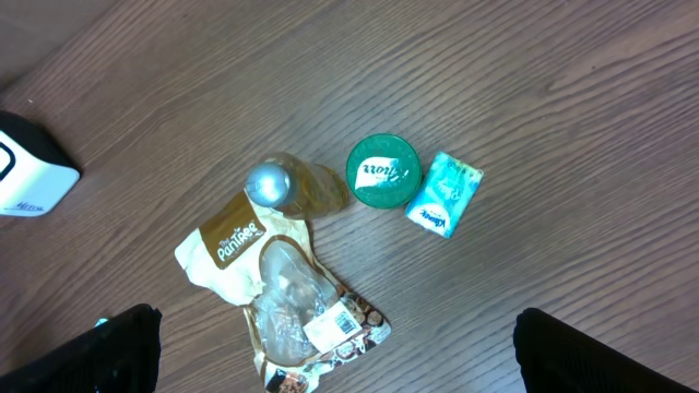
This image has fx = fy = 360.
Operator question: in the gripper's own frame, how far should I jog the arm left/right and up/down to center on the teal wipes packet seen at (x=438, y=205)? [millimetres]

90 millimetres to the right; 84 millimetres down

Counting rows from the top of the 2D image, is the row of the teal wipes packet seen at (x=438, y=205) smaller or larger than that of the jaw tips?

smaller

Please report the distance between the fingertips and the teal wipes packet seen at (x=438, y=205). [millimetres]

273 millimetres

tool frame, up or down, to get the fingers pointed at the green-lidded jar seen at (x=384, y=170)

down

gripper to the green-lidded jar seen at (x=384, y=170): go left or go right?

right

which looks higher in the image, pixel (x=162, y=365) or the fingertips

the fingertips

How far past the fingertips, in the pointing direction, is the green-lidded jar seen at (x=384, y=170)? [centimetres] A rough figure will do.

21 centimetres

